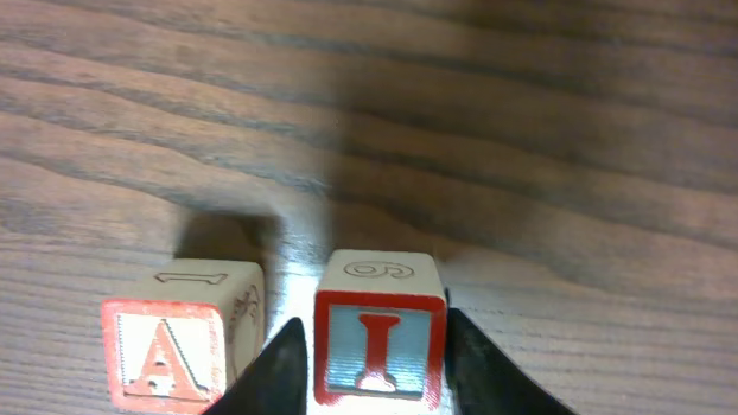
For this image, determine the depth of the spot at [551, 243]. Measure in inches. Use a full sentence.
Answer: The distance from the camera to the spot at [551, 243] is 4.4 inches.
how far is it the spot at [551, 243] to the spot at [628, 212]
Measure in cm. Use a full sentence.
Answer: As the crow flies, the spot at [551, 243] to the spot at [628, 212] is 2.3 centimeters.
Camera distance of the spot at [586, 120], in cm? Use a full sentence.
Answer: The spot at [586, 120] lies at roughly 10.5 centimeters from the camera.
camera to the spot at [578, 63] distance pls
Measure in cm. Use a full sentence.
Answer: From the lens, the spot at [578, 63] is about 10.3 centimeters away.
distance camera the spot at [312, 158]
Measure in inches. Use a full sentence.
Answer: The distance between the lens and the spot at [312, 158] is 4.4 inches.
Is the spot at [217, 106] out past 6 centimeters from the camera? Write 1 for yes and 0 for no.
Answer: 1
